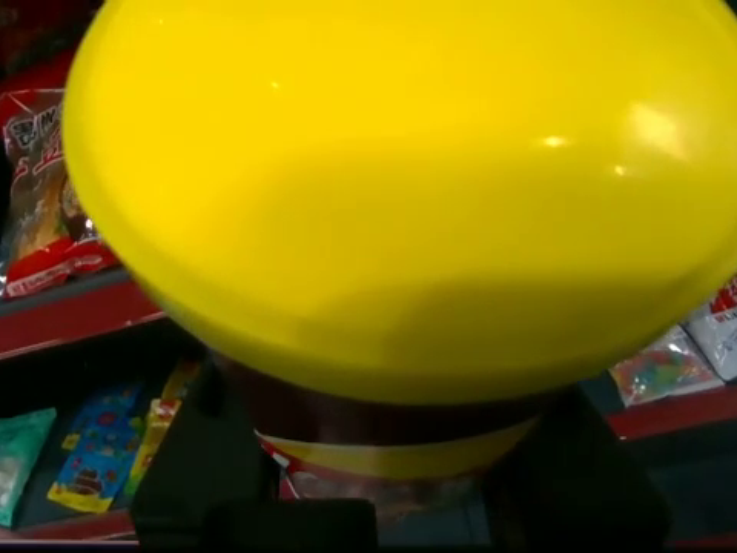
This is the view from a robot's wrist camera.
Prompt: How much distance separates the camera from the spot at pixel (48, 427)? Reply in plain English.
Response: Looking through the camera, the spot at pixel (48, 427) is about 86.8 centimetres away.

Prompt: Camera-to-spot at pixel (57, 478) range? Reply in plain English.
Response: The spot at pixel (57, 478) appears at a camera distance of 79.8 centimetres.

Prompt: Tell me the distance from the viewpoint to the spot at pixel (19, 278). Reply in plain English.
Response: From the lens, the spot at pixel (19, 278) is about 46.8 centimetres away.

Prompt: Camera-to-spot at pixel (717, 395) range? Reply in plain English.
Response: The range from the camera to the spot at pixel (717, 395) is 67.7 centimetres.

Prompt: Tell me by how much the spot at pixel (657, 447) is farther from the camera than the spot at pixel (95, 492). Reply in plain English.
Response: The additional distance from the camera to the spot at pixel (657, 447), beyond the spot at pixel (95, 492), is 20.8 centimetres.

